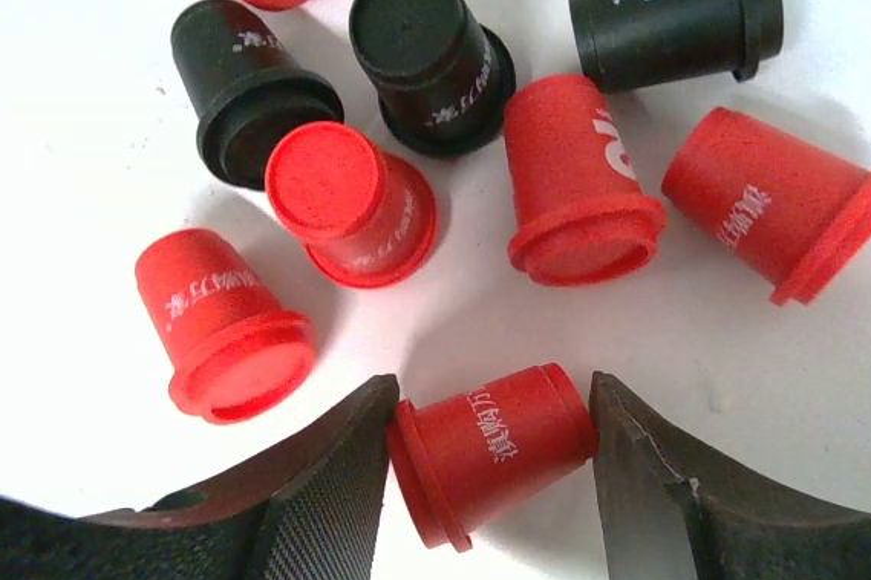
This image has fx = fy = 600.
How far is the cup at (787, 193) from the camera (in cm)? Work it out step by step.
Physical size ≈ 4.3 cm
Edges: (705, 117), (855, 255)
Apparent size = √((855 - 705)² + (255 - 117)²) = 204 px
Distance = focal length × physical size / apparent size = 600 × 4.3 / 204 = 12.6 cm
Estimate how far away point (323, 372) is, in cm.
16.4
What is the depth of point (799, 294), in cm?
12.9
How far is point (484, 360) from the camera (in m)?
0.16
